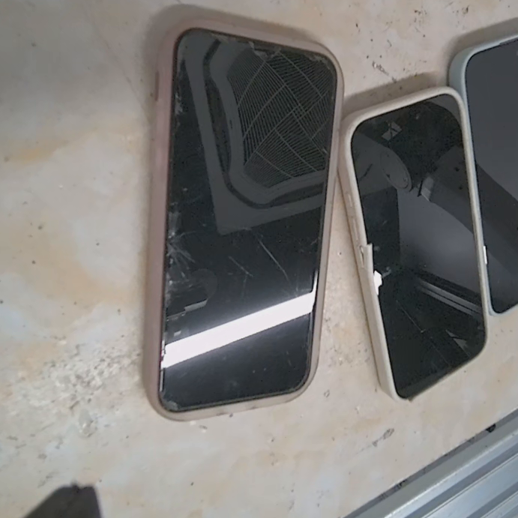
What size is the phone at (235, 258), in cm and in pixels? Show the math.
Real span: about 15.3 cm
Edge pixels: (223, 412), (255, 28)
Span in pixels = sqrt((255 - 223)^2 + (412 - 28)^2) = 385 px
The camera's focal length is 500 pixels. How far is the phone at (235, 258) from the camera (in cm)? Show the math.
Distance from the camera = focal length * real span / span in pixels = 500 * 15.3 / 385 = 19.9 cm
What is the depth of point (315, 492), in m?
0.265
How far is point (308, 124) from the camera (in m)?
0.222
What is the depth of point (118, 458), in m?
0.210
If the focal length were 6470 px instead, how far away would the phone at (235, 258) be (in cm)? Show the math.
Distance from the camera = focal length * real span / span in pixels = 6470 * 15.3 / 385 = 257.1 cm
